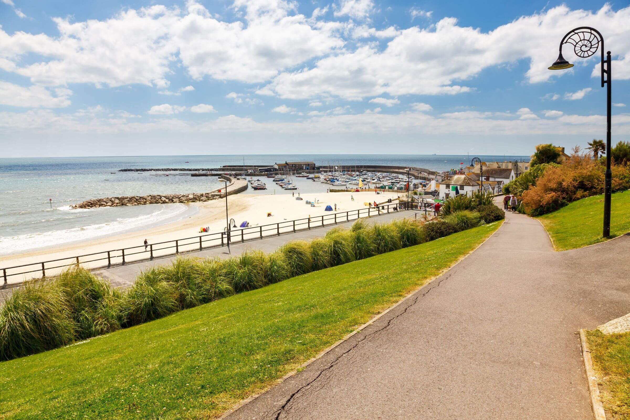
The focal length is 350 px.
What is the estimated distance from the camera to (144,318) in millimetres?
10977

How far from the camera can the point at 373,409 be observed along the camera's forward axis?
433 cm

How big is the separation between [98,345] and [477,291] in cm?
913

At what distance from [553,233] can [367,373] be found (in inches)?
586

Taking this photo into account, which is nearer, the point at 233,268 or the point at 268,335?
the point at 268,335

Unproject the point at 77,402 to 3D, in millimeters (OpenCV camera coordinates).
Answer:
(-3425, 2764, 5051)

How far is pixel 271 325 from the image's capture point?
7.31m

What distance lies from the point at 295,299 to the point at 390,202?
44.0 m

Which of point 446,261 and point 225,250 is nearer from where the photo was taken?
point 446,261

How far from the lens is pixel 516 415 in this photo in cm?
412

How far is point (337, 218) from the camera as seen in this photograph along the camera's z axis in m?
37.9

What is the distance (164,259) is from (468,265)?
51.7 feet

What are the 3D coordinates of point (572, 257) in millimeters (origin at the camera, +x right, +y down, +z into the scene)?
(7850, 1442, 10680)

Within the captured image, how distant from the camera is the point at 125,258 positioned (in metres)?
22.1

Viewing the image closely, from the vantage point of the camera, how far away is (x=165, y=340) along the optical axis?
771 centimetres

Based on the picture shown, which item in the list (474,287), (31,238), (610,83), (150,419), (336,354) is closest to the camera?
(150,419)

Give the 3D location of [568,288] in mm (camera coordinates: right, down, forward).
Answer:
(5868, 1828, 8133)

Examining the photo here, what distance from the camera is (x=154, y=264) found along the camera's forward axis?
18219mm

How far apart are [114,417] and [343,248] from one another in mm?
12748

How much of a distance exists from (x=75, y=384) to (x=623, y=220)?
706 inches

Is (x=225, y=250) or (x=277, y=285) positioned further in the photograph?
(x=225, y=250)

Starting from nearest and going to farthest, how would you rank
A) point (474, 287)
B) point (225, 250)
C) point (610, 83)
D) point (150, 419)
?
point (150, 419), point (474, 287), point (610, 83), point (225, 250)

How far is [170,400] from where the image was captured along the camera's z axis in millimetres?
4699
